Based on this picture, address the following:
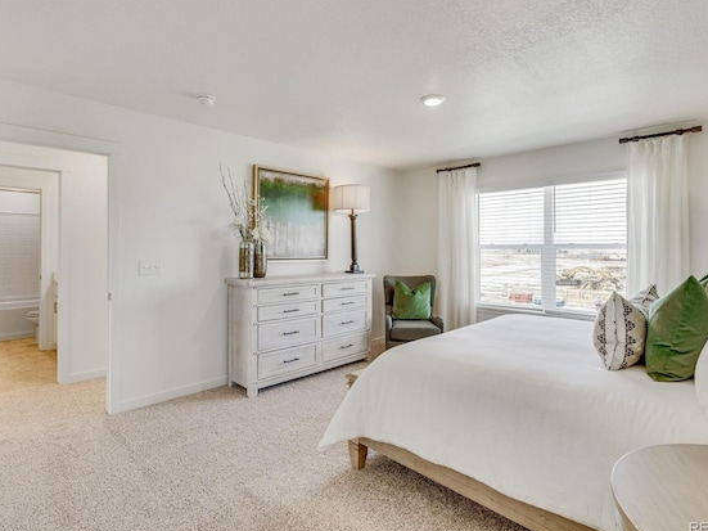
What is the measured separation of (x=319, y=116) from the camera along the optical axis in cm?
322

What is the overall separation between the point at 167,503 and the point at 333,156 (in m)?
3.63

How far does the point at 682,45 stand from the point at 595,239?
2.13 meters

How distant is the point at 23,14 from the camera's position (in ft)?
6.10

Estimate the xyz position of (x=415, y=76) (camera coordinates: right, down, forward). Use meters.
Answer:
(0.38, -1.17, 2.47)

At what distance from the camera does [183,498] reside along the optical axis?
200 cm

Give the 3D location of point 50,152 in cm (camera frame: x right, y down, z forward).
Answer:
(-285, -107, 381)

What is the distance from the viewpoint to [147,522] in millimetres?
1816

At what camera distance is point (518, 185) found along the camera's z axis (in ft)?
14.3

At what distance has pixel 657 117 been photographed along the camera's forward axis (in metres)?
3.20

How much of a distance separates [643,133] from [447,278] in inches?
93.4

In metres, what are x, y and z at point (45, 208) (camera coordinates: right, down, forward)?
(-3.85, -0.71, 5.05)

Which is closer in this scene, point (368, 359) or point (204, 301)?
point (204, 301)

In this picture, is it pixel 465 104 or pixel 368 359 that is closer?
pixel 465 104

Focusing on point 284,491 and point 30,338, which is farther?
point 30,338

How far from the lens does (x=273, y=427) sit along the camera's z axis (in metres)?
2.81

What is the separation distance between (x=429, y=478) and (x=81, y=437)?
2.27 meters

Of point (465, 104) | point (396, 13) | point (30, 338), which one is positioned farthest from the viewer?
point (30, 338)

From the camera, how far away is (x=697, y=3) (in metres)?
1.71

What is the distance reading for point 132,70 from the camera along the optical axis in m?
2.42

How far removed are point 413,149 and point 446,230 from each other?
113 cm

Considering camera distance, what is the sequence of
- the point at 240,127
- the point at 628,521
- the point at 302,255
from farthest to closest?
the point at 302,255 > the point at 240,127 > the point at 628,521

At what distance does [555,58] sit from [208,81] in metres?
2.10
